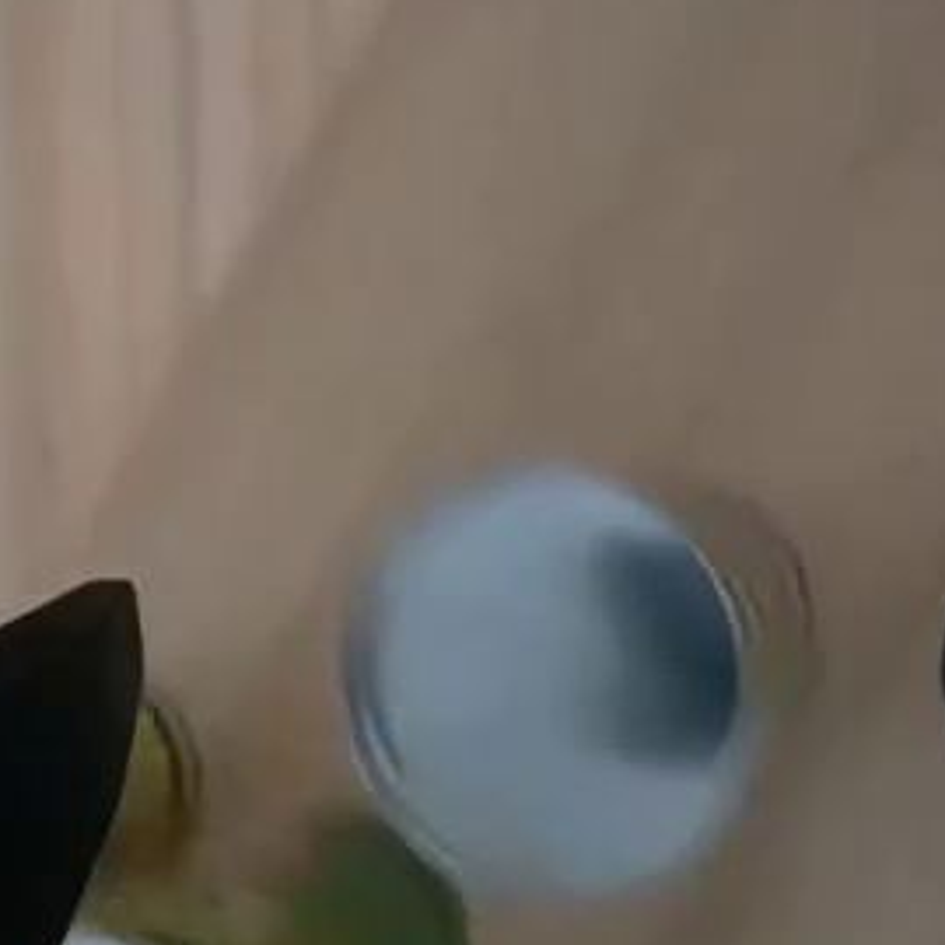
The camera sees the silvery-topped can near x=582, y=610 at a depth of 7 inches.
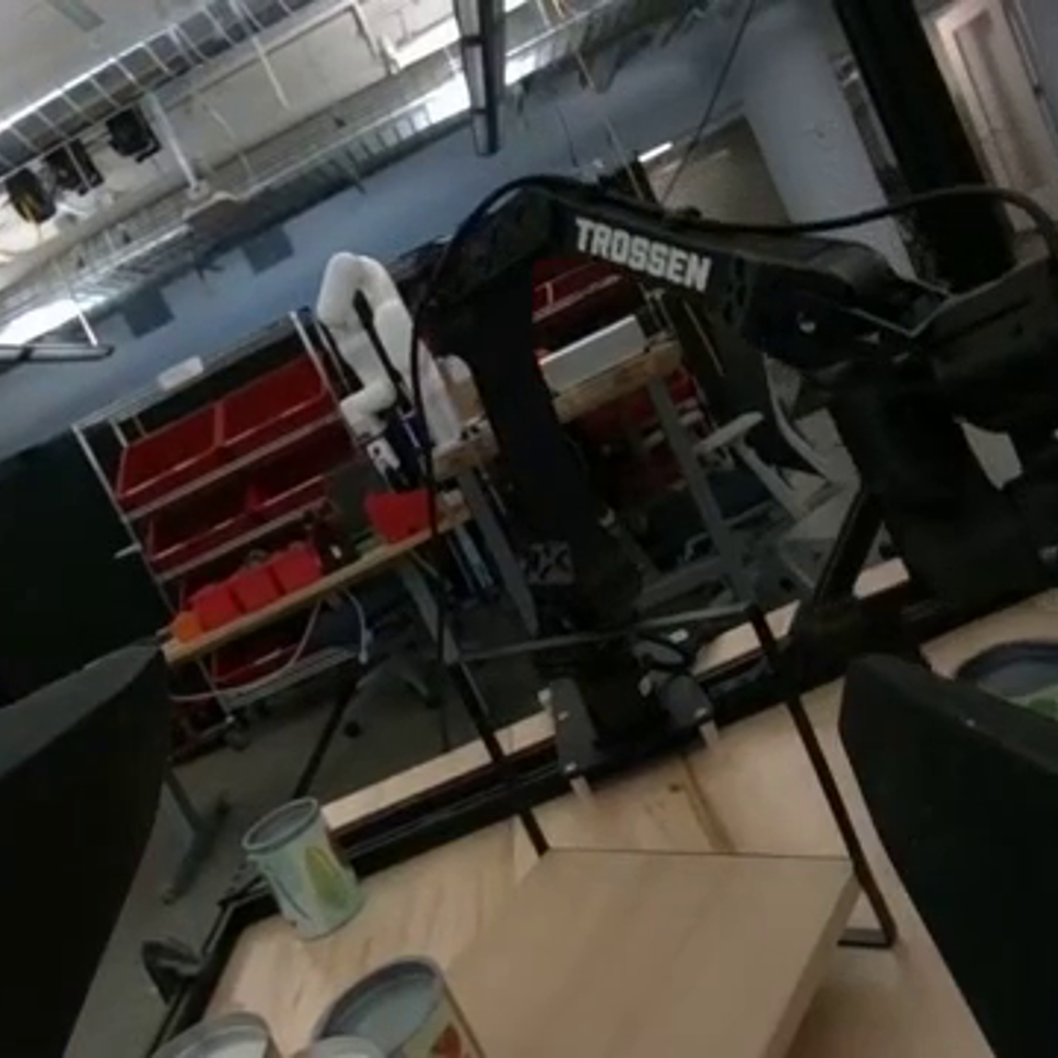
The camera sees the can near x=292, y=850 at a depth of 29 inches.
